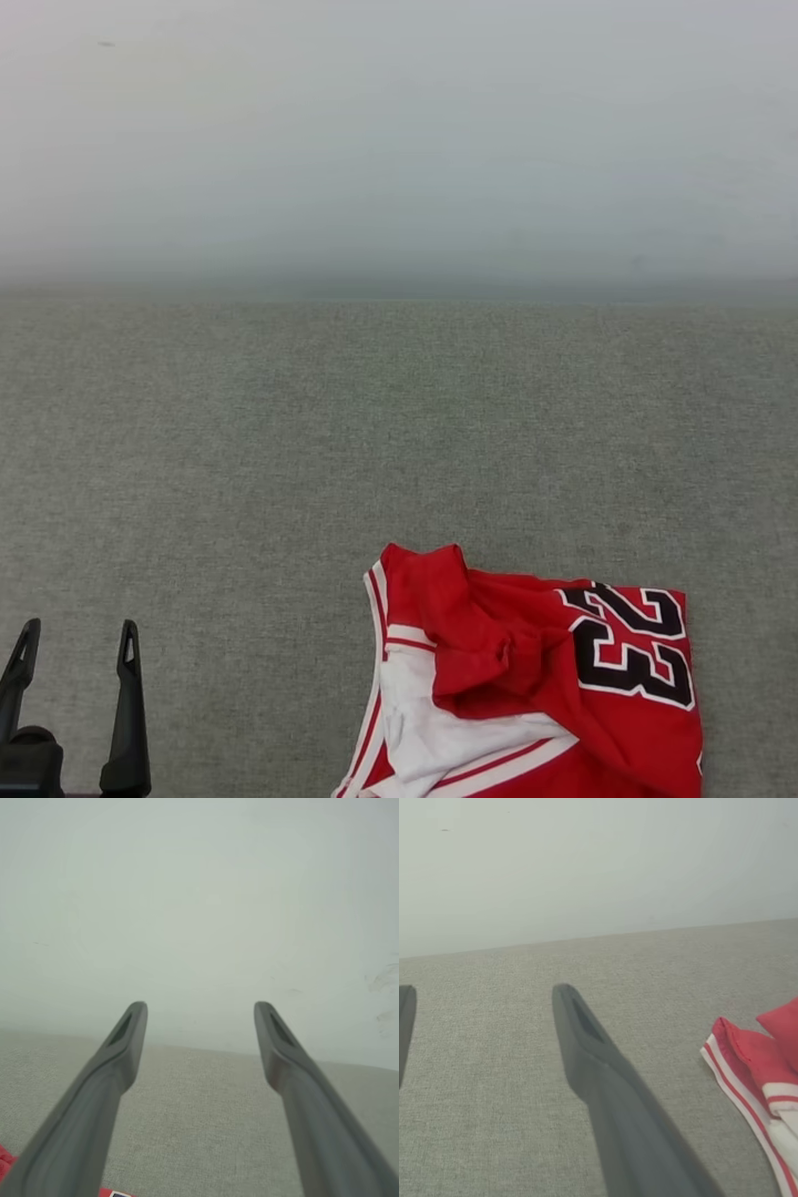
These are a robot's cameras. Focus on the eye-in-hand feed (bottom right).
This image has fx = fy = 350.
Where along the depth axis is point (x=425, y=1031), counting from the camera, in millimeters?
316 mm
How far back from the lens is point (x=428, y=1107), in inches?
9.6 in
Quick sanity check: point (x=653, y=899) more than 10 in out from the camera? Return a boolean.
True
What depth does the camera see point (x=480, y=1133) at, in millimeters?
233 mm
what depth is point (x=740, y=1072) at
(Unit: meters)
0.278 m
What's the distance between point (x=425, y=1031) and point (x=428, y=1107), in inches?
3.8 in
